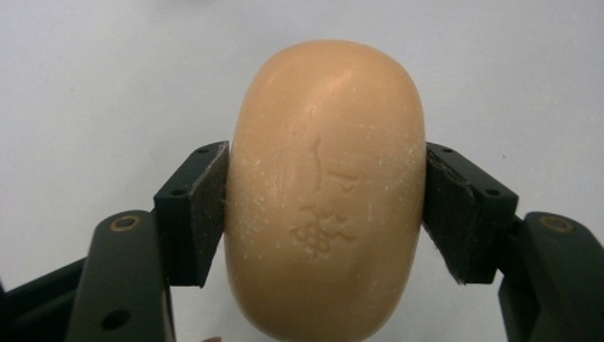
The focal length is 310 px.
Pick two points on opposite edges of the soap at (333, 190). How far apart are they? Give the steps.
Actual size ≈ 5.6 cm
Edge pixels: (226, 187), (421, 194)
Size in the image = √((421 - 226)² + (194 - 187)²) = 195 px
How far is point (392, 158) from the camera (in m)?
0.08
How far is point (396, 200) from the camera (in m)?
0.08
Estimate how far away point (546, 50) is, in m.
0.18
